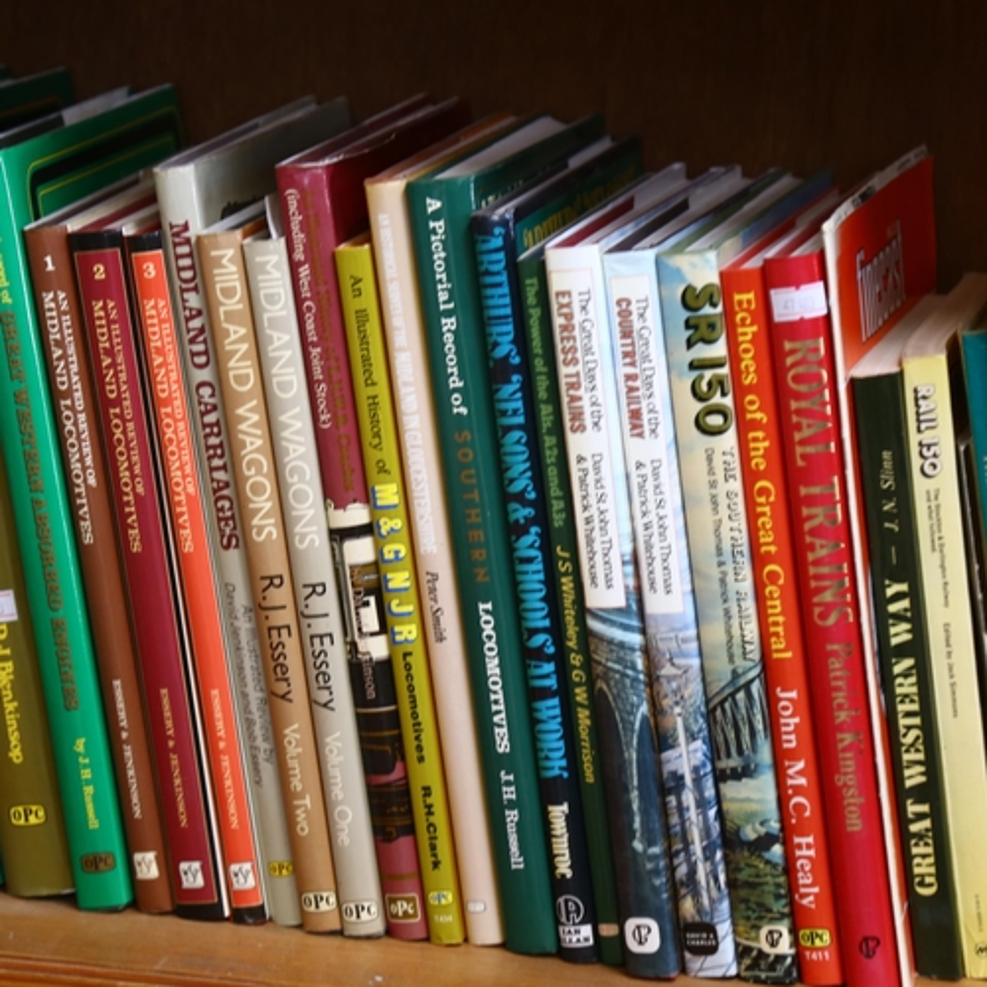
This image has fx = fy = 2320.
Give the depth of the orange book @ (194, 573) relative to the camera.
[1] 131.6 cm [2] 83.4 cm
2
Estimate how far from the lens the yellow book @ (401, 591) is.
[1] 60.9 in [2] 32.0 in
2
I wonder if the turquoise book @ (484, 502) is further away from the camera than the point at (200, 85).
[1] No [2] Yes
1
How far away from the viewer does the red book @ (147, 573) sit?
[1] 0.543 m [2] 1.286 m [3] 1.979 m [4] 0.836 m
4
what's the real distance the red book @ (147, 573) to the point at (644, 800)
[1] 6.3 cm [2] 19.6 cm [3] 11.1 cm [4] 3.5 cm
2
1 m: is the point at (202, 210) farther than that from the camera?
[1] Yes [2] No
2
